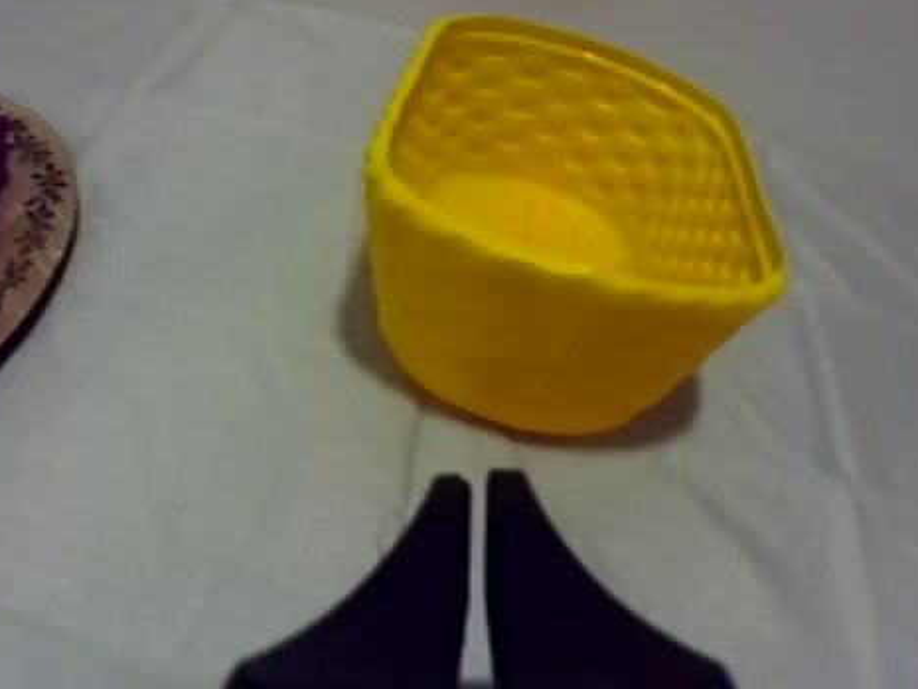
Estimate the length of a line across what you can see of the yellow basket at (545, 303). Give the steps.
True size: about 15.8 cm
Opposite edges: (369, 147), (740, 323)
Apparent size = sqrt((740 - 369)^2 + (323 - 147)^2) = 411 px
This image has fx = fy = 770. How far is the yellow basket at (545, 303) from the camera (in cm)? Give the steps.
Depth = focal length * true size / apparent size = 770 * 15.8 / 411 = 29.6 cm
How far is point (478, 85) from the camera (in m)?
0.428
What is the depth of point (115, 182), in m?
0.388
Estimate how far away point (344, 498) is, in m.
0.297
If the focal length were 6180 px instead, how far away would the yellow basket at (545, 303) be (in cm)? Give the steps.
Depth = focal length * true size / apparent size = 6180 * 15.8 / 411 = 237.6 cm
